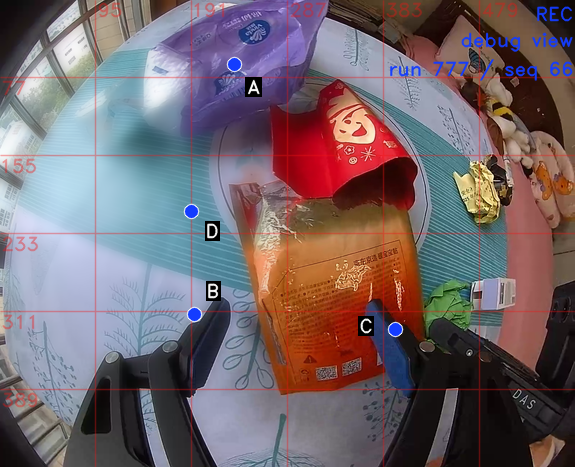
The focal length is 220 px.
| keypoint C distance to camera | 88mm |
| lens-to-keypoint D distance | 144mm |
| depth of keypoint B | 133mm |
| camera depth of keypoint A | 122mm |
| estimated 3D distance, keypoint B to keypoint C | 123mm |
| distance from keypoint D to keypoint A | 119mm |
